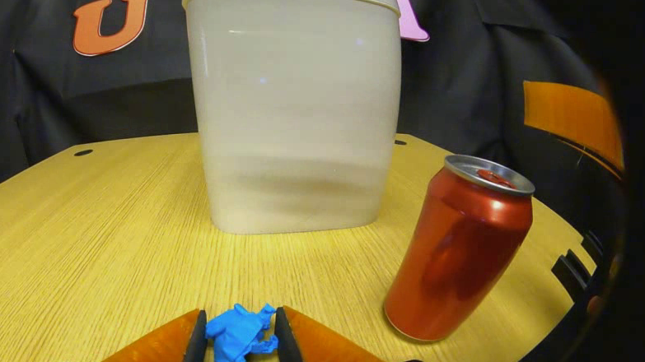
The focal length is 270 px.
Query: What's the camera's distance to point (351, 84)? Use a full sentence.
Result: The scene depth at point (351, 84) is 0.195 meters.
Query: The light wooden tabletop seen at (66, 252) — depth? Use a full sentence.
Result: The light wooden tabletop seen at (66, 252) lies at roughly 0.141 meters from the camera.
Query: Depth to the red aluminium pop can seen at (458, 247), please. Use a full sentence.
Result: From the viewpoint of this photo, the red aluminium pop can seen at (458, 247) is 0.111 meters away.
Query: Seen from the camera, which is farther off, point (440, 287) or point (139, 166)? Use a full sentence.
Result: Of the two, point (440, 287) and point (139, 166), the farther is point (139, 166).
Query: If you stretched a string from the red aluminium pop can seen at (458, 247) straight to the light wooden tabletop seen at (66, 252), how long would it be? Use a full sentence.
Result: The estimated distance from the light wooden tabletop seen at (66, 252) to the red aluminium pop can seen at (458, 247) is 0.294 meters.
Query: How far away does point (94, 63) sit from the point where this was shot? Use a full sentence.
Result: From the viewpoint of this photo, point (94, 63) is 0.456 meters away.
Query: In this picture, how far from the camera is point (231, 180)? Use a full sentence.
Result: The camera is separated from point (231, 180) by 0.203 meters.
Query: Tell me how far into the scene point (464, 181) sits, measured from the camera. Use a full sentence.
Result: The distance from the camera to point (464, 181) comes out to 0.111 meters.
